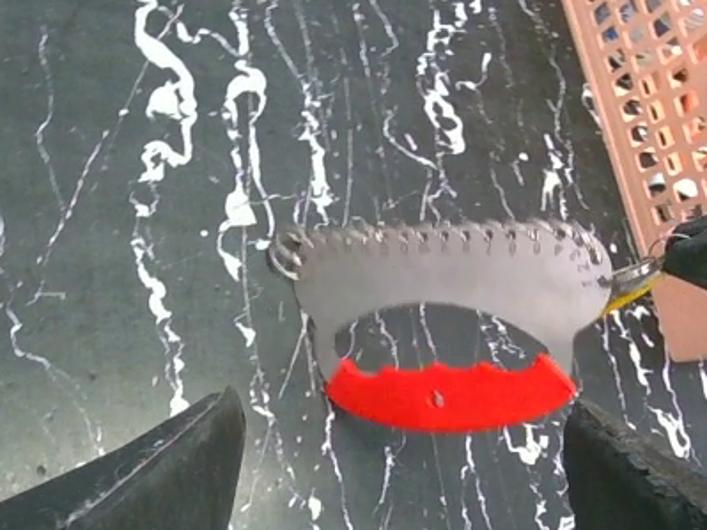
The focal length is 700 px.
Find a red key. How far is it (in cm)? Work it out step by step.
Pixel: (454, 396)
Endpoints: (328, 396), (576, 392)
Size in pixels = √((576 − 328)² + (396 − 392)²) = 248 px
Real size ≈ 11.0 cm
Distance from the camera = focal length × real size / size in pixels = 700 × 11.0 / 248 = 31.0 cm
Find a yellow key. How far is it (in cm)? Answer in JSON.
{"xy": [631, 286], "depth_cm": 23.6}
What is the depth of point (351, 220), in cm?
36.7
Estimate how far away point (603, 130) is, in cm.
51.7
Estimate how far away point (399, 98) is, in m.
0.414
